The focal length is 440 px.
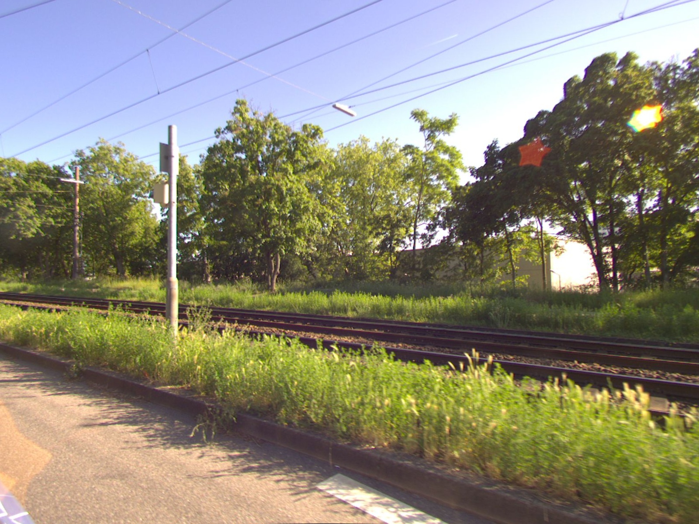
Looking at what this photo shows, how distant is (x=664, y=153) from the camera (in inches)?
736

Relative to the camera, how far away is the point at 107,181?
43751 millimetres

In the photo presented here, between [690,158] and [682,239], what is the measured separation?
11.0 ft

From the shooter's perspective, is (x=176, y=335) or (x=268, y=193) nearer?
(x=176, y=335)

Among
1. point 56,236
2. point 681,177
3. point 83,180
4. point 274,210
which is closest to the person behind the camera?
point 681,177

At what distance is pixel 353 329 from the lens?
12.3 m

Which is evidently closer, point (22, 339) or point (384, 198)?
point (22, 339)

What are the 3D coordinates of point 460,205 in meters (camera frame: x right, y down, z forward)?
(7.13, -3.58, 28.51)

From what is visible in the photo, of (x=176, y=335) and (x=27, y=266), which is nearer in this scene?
(x=176, y=335)

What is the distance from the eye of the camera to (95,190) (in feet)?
135

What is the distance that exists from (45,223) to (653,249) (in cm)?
4739

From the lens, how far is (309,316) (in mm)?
13995

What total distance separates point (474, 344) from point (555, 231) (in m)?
21.9

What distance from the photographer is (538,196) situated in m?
22.0

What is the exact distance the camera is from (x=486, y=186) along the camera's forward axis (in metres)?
25.1

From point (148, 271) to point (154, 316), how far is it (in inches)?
1266

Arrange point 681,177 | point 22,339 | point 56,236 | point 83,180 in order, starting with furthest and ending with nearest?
point 83,180 → point 56,236 → point 681,177 → point 22,339

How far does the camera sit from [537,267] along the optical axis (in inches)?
1327

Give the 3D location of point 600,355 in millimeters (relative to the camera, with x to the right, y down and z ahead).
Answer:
(4632, 1678, 8294)

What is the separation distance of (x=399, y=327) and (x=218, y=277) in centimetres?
3035

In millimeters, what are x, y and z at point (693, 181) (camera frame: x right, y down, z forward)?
(14494, -3306, 19078)

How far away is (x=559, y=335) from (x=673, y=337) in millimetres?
1991

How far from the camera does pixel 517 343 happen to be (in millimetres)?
9127
